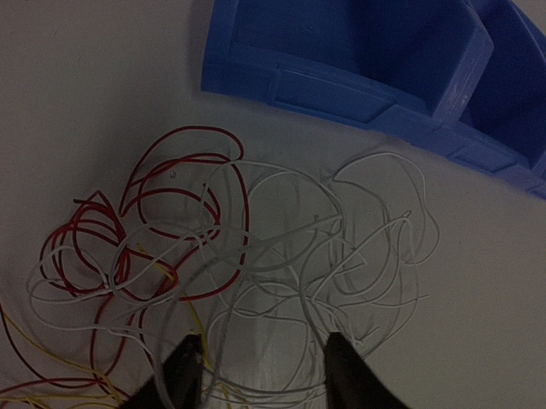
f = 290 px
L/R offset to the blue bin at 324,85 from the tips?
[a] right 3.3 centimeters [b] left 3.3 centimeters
[a] right 3.3 centimeters
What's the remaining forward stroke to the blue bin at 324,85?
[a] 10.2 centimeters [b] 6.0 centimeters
[a] 10.2 centimeters
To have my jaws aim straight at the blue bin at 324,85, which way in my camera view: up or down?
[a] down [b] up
[b] up
